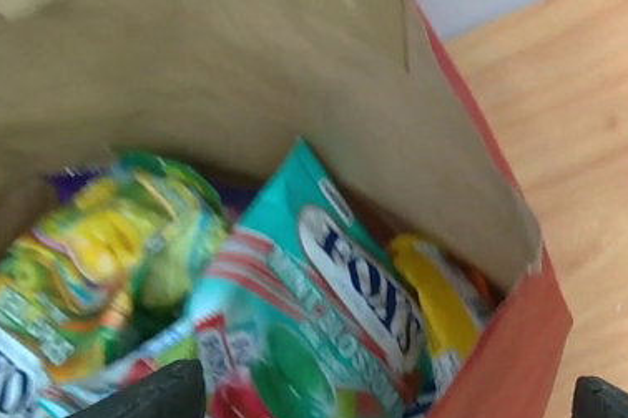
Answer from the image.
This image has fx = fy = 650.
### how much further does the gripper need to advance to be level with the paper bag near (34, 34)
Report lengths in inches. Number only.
5.5

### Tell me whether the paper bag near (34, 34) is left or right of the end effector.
left

